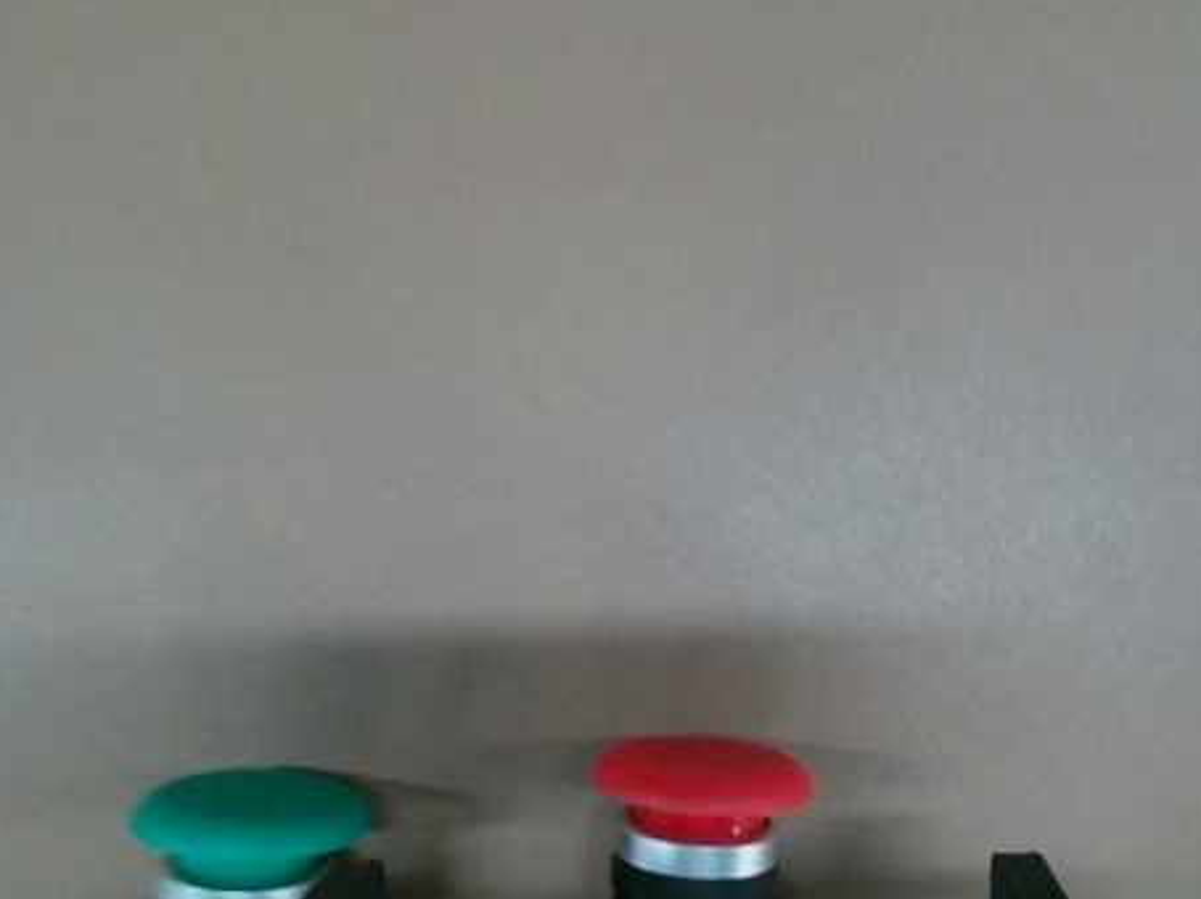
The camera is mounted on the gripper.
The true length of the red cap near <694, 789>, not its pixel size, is 3.7 cm.
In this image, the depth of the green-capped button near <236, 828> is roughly 17.5 cm.
